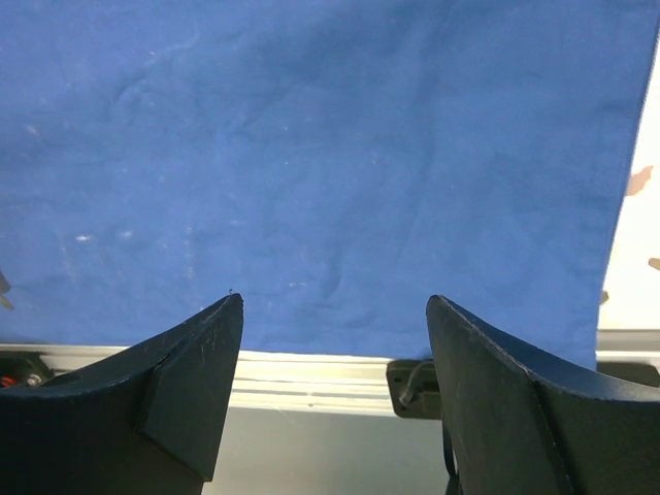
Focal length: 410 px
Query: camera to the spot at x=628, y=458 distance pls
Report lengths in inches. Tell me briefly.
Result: 2.0 inches, roughly.
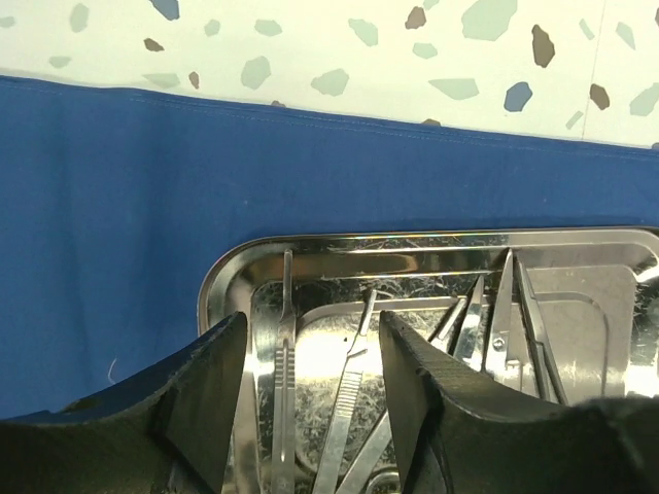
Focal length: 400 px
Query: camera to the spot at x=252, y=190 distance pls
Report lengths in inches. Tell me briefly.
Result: 7.0 inches, roughly.
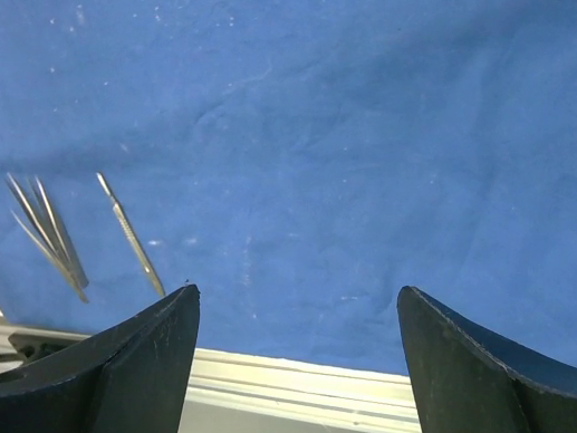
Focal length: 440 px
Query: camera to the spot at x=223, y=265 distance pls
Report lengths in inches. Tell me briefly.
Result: 14.9 inches, roughly.
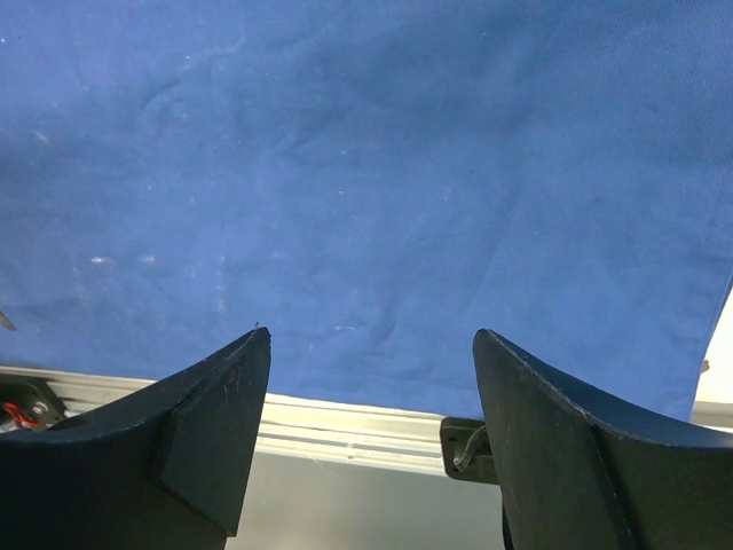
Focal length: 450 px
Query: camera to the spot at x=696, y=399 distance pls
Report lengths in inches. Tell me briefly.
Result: 10.7 inches, roughly.
